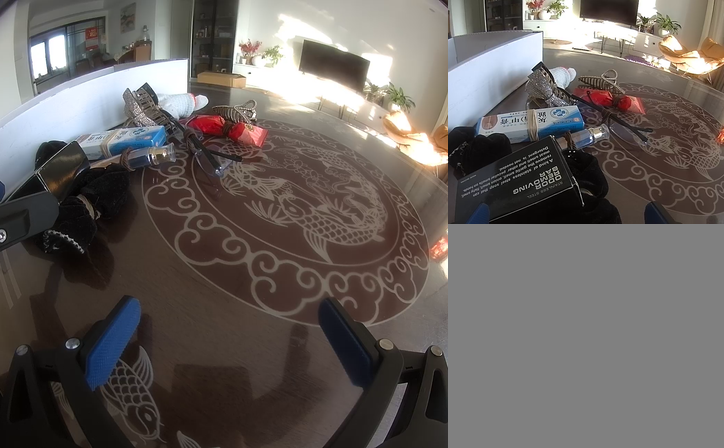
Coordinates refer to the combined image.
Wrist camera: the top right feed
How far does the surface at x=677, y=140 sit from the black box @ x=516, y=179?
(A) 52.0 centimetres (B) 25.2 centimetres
B
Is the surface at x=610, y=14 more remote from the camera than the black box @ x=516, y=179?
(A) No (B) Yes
B
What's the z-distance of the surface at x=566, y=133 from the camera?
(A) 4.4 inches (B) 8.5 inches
B
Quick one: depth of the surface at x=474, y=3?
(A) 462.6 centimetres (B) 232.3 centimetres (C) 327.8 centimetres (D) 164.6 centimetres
C
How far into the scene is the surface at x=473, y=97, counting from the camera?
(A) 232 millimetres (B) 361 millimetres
A
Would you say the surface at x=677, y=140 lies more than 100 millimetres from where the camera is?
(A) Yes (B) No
A
